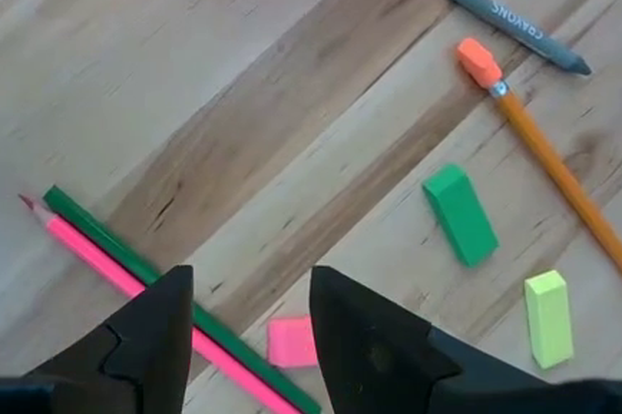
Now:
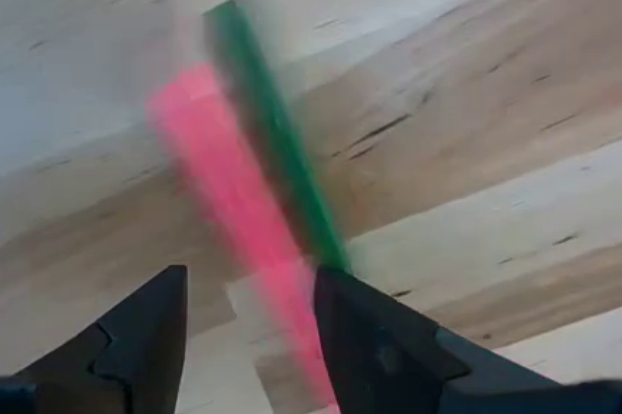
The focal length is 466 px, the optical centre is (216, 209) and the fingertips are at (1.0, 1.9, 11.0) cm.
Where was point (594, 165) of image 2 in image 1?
[282, 180]
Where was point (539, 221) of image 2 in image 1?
[268, 220]
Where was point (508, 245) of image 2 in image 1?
[259, 239]
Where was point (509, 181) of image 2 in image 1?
[242, 207]
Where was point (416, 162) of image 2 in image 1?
[190, 219]
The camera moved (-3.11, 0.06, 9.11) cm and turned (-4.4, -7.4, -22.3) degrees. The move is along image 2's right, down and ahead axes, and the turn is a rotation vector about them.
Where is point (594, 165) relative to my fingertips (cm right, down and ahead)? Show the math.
Same point in image 1: (282, 180)
Lens distortion: small
With the camera's turn undone = (282, 180) rotated by (4.4, 7.4, 22.3) degrees = (357, 183)
Shift in x = 357 - 594 = -237 px
Pixels from centre = 357 - 216 = 141 px
Depth = (focal length × move right - pixels from centre × move ahead) / shift = (466 × (-3.11) - 141 × 9.11) / (-237) = (-1449.26 - 1284.51) / (-237) = -2733.77 / (-237) = 11.5 cm
Right of the camera ≈ 9.5 cm
Down from the camera ≈ -1.1 cm
Offset = (right, down, depth) - fingertips = (9.5, -1.1, 11.5) - (1.0, 1.9, 11.0) = (8.5, -3.0, 0.5) cm
Between the fingers? no
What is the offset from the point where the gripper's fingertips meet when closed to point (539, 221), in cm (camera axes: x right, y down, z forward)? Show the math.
Same point in image 1: (268, 220)
Lens distortion: small
With the camera's turn undone = (268, 220) rotated by (4.4, 7.4, 22.3) degrees = (327, 216)
Shift in x = 327 - 539 = -212 px
Pixels from centre = 327 - 216 = 111 px
Depth = (focal length × move right - pixels from centre × move ahead) / shift = (466 × (-3.11) - 111 × 9.11) / (-212) = (-1449.26 - 1011.21) / (-212) = -2460.47 / (-212) = 11.6 cm
Right of the camera = (x - centre x) × depth / focal length = (539 - 216) × 11.6 / 466 = 8.0 cm
Down from the camera = (y - centre y) × depth / focal length = (221 - 209) × 11.6 / 466 = 0.3 cm
Offset = (right, down, depth) - fingertips = (8.0, 0.3, 11.6) - (1.0, 1.9, 11.0) = (7.0, -1.6, 0.6) cm
Between the fingers? no
